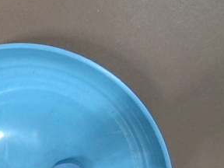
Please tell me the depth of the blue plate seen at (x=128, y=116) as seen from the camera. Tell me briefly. The z-distance from the camera to the blue plate seen at (x=128, y=116) is 20.6 cm.
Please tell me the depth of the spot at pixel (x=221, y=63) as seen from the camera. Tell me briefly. The z-distance from the camera to the spot at pixel (x=221, y=63) is 21.7 cm.
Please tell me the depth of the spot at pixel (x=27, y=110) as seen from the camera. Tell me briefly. The z-distance from the camera to the spot at pixel (x=27, y=110) is 20.8 cm.
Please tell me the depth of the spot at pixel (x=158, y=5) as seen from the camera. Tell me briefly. The z-distance from the camera to the spot at pixel (x=158, y=5) is 21.2 cm.
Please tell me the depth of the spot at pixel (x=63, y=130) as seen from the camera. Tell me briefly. The z-distance from the camera to the spot at pixel (x=63, y=130) is 21.0 cm.
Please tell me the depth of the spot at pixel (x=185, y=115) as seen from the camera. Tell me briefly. The z-distance from the camera to the spot at pixel (x=185, y=115) is 21.9 cm.
